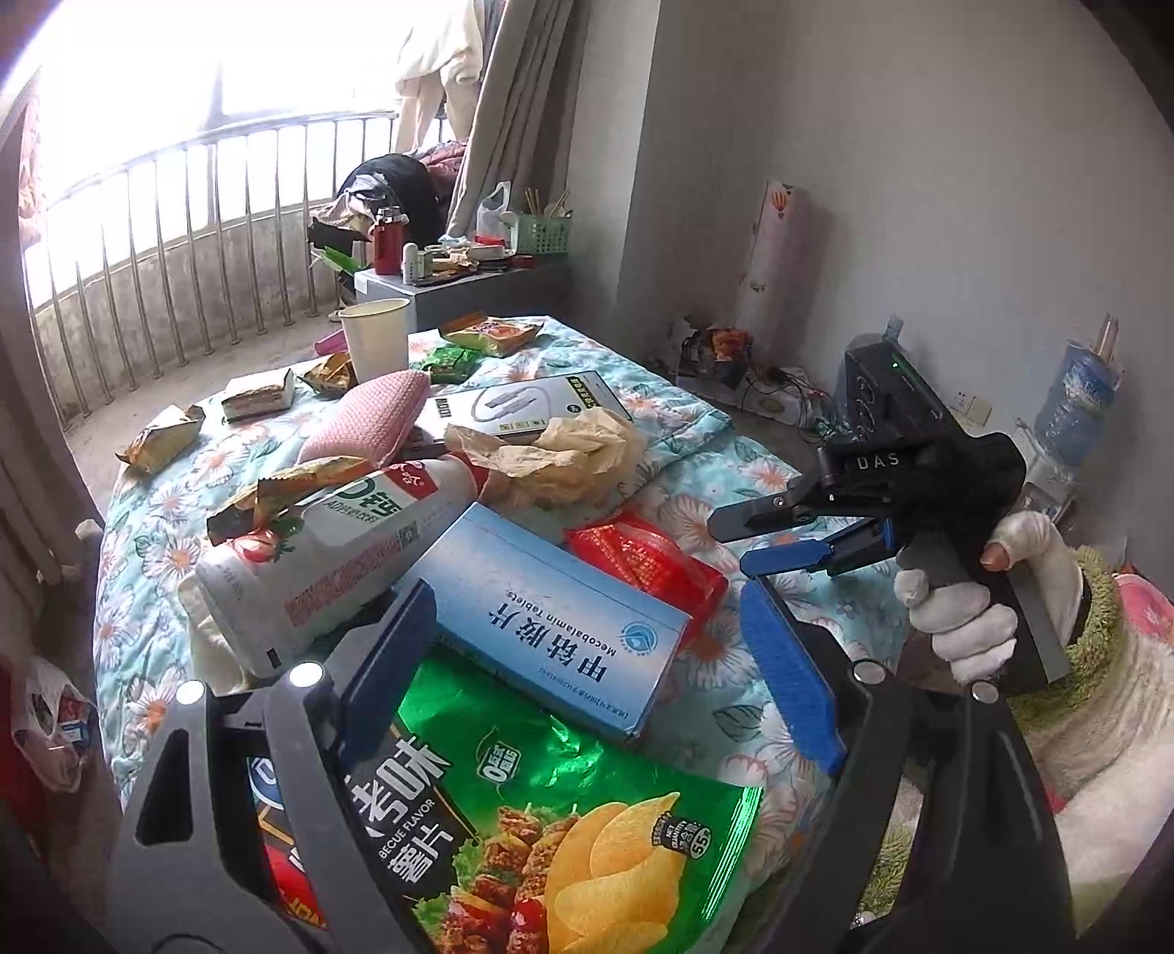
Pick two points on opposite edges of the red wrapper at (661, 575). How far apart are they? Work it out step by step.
True span ≈ 8.4 cm
Edges: (597, 524), (710, 615)
Span in the image = √((710 − 597)² + (615 − 524)²) = 145 px
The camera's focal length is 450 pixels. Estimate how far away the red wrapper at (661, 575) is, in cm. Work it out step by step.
Distance from the camera = focal length × true span / span in the image = 450 × 8.4 / 145 = 26.1 cm
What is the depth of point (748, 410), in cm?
149.5
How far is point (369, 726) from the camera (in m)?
0.07
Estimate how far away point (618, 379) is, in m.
0.47
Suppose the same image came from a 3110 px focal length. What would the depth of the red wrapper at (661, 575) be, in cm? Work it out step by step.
Distance from the camera = focal length × true span / span in the image = 3110 × 8.4 / 145 = 180.2 cm
